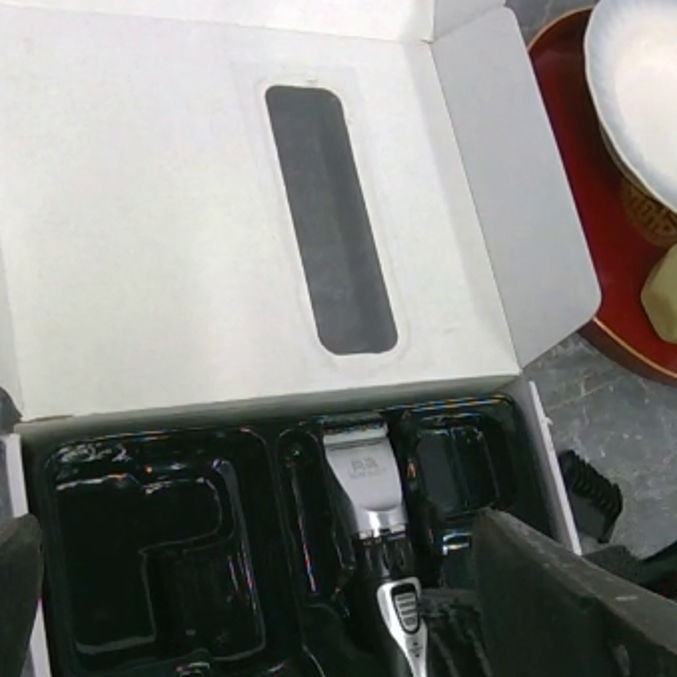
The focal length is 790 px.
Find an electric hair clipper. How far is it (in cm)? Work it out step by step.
Location: (384, 594)
Endpoints: (352, 613), (421, 601)
Apparent size = √((421 - 352)² + (613 - 601)²) = 70 px
Real size ≈ 3.5 cm
Depth = focal length × real size / apparent size = 790 × 3.5 / 70 = 39.5 cm
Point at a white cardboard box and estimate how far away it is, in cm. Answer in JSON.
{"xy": [136, 282], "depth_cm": 35.3}
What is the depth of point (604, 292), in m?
0.533
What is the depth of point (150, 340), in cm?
34.8
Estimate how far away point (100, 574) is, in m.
0.333
